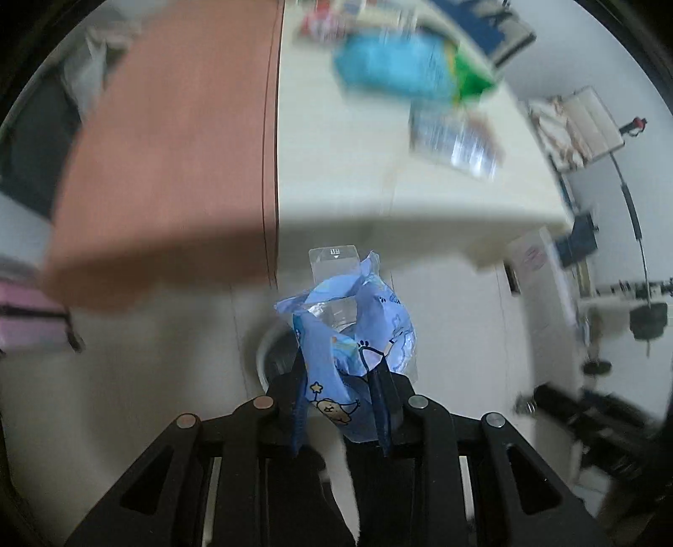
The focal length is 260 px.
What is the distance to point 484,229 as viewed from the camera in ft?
1.144

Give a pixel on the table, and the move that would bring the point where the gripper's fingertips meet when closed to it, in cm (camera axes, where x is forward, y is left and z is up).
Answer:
(421, 202), offset (12.4, -8.6, 12.3)

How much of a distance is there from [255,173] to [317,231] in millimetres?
87

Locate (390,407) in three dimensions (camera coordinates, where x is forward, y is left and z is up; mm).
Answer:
(74, -16, -39)

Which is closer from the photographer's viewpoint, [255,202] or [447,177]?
[255,202]

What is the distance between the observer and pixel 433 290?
1.069 m

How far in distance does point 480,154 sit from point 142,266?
46.6 cm

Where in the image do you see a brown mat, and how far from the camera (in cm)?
[177, 147], 20.5 cm

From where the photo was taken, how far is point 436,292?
1074mm

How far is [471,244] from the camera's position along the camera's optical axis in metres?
0.423

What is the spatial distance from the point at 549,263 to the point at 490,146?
4.234 ft

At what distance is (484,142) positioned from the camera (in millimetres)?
304

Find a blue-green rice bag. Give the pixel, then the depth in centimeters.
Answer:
(404, 72), 23.5 centimeters

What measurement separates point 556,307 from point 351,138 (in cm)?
152.9

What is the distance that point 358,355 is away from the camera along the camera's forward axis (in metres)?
0.099

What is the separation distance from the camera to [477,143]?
0.977 feet

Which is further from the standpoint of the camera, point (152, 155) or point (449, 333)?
point (449, 333)

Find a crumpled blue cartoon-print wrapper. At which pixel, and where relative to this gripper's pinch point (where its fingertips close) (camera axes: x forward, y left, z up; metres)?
(358,320), offset (-0.019, -0.008, 0.020)

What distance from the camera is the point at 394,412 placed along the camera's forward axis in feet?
0.236

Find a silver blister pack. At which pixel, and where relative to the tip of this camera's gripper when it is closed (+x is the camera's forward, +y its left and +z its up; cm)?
(454,139), offset (15.5, -15.6, 23.4)

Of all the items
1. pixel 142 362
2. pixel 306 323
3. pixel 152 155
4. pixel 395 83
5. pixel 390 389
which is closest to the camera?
pixel 390 389

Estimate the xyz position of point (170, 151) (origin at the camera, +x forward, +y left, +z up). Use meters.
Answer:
(0.203, 0.182, 0.143)
